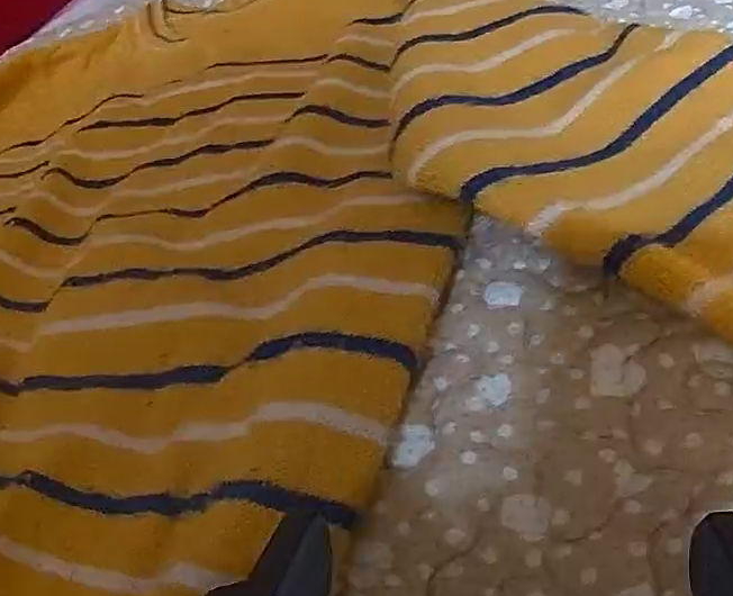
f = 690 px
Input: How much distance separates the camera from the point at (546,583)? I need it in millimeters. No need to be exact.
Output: 128 millimeters or so.
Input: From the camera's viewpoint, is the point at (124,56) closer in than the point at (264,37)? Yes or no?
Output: No.
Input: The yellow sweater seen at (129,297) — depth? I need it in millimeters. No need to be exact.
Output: I'd say 204 millimeters.
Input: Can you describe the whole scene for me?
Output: A mustard-yellow garment with dark and pale stripes lies over much of the view, with what looks like a sleeve stretching off to the right. Beneath it is a beige and greyish cloth with white spots and blotches, and a bit of red shows in the top left corner. Two dark gripper tips poke in at the bottom.
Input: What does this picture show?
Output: A striped knit garment is spread out on a patterned, quilted-looking cloth, with the dark tips of a gripper at the bottom edge.
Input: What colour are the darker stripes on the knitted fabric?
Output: Dark navy blue
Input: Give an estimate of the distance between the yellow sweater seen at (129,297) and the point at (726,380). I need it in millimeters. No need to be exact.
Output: Estimated: 169 millimeters.
